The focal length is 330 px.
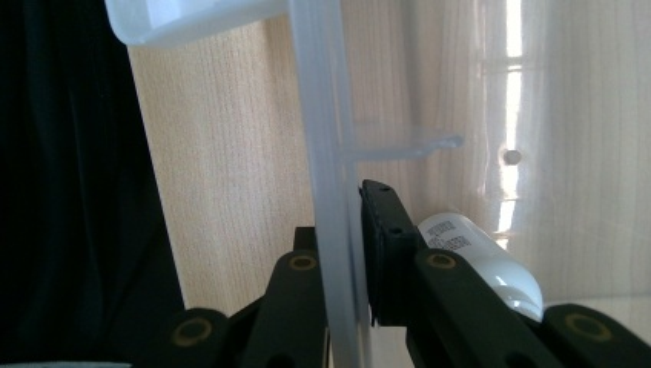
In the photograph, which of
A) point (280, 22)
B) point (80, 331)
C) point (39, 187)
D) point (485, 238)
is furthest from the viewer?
point (80, 331)

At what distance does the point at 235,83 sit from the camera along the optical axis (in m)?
0.14

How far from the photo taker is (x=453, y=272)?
0.217 ft

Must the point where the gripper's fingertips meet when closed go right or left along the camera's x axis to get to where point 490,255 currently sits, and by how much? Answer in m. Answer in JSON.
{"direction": "right", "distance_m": 0.036}

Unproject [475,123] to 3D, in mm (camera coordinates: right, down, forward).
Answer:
(63, -26, 139)

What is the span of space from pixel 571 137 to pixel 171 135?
0.563 ft

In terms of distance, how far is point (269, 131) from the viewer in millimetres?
144

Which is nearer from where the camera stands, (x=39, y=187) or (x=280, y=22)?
(x=280, y=22)

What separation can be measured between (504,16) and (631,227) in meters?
0.11

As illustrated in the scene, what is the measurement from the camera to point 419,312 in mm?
69

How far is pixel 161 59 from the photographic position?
0.456 feet

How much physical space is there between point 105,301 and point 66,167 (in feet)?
0.29

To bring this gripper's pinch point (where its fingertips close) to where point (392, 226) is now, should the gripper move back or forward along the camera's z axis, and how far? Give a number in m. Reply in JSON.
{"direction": "back", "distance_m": 0.037}

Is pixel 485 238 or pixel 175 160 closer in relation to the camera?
pixel 485 238

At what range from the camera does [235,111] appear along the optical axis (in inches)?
5.61

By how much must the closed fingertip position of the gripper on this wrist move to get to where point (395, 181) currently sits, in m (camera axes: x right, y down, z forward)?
(0.022, -0.010, 0.034)

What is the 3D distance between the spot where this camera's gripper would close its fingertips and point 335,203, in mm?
66

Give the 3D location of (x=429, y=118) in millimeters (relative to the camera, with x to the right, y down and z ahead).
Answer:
(44, -28, 140)

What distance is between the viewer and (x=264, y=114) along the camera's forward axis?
0.14 meters

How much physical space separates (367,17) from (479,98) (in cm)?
5.6

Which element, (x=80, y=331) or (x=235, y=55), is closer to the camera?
(x=235, y=55)

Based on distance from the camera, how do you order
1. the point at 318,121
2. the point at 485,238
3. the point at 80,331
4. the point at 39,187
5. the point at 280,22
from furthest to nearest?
the point at 80,331
the point at 39,187
the point at 280,22
the point at 485,238
the point at 318,121

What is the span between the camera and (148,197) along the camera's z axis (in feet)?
0.61

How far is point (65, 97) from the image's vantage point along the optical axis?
154mm

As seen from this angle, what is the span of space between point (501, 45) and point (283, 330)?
13.6 cm

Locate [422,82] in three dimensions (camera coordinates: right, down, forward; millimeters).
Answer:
(40, -42, 136)

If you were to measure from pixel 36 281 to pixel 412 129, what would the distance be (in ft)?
0.68
